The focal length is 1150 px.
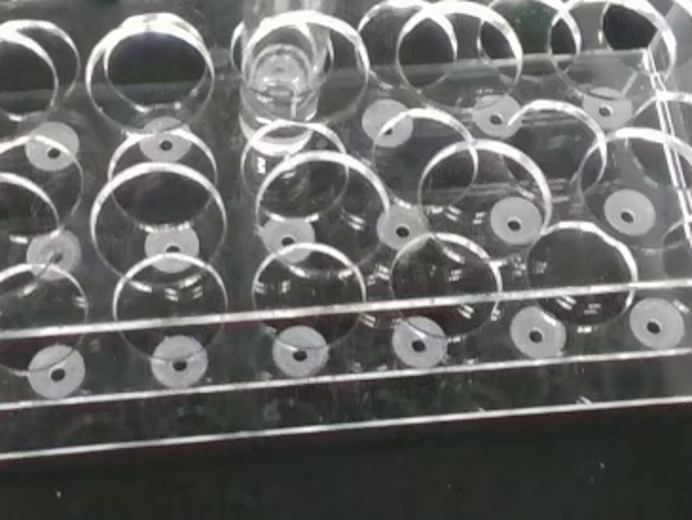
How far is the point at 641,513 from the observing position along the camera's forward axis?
227 millimetres

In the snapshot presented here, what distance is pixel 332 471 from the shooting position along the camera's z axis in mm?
224

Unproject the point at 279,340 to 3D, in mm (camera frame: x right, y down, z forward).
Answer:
(-13, 16, 226)

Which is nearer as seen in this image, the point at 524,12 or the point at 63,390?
the point at 524,12

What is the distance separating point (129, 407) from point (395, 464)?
5.3cm

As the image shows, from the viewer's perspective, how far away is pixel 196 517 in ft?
0.717

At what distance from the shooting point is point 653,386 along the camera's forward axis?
0.235 meters

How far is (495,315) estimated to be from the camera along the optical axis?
0.763 feet

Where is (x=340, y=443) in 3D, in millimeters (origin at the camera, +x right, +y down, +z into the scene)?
(-1, 36, 227)

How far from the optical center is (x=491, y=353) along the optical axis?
230 mm

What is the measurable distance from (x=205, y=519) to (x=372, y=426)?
37 mm

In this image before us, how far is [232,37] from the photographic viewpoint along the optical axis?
18.8 cm

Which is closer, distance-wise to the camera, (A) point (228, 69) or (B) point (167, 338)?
(A) point (228, 69)

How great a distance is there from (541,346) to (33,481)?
4.01 inches

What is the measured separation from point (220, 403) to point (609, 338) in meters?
0.077

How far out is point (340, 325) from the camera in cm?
22.8

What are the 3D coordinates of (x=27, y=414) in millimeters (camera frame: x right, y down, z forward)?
(-61, 30, 221)

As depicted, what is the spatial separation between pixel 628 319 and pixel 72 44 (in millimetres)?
119

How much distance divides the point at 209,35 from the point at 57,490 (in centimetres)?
9.2

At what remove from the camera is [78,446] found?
0.220 metres
